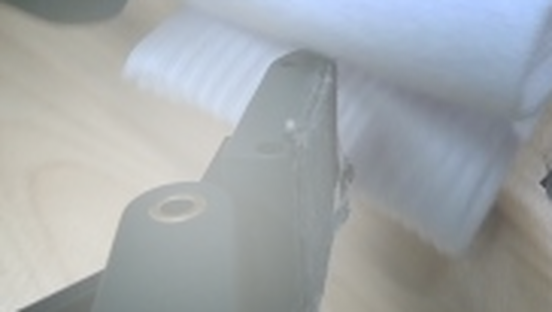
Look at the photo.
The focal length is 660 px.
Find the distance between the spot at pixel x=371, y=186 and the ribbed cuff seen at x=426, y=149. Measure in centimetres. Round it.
1 cm
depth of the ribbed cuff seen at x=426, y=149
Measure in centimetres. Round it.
10 cm
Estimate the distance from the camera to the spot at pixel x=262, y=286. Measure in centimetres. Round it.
7 cm
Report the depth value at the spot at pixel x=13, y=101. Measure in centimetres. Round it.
15 cm
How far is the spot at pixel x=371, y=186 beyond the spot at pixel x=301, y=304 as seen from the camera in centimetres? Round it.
3 cm
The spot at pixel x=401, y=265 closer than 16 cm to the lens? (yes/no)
yes
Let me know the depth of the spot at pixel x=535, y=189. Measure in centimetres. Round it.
12 cm
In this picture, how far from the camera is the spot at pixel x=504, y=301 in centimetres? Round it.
11 cm
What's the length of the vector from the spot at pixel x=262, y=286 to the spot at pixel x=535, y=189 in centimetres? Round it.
7 cm
